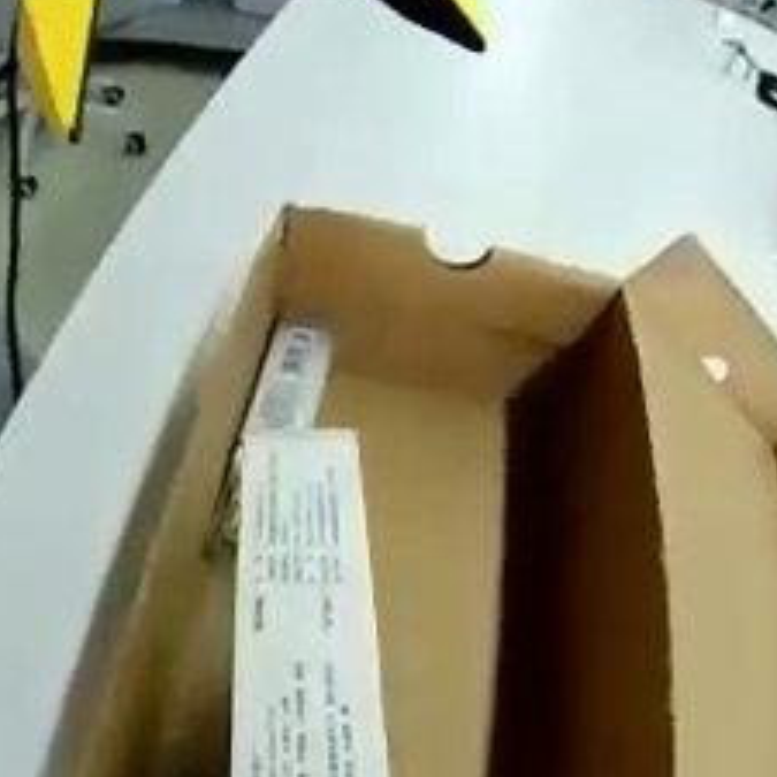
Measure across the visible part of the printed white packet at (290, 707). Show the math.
Physical size ≈ 2.6 cm
Edges: (233, 707), (378, 707)
Apparent size = 378 − 233 = 145 px
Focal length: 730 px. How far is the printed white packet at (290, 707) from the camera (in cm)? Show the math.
Depth = focal length × physical size ÷ apparent size = 730 × 2.6 ÷ 145 = 13.1 cm
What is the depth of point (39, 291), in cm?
148.3
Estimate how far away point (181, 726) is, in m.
0.252
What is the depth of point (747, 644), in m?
0.234
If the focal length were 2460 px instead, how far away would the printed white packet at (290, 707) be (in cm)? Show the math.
Depth = focal length × physical size ÷ apparent size = 2460 × 2.6 ÷ 145 = 44.1 cm
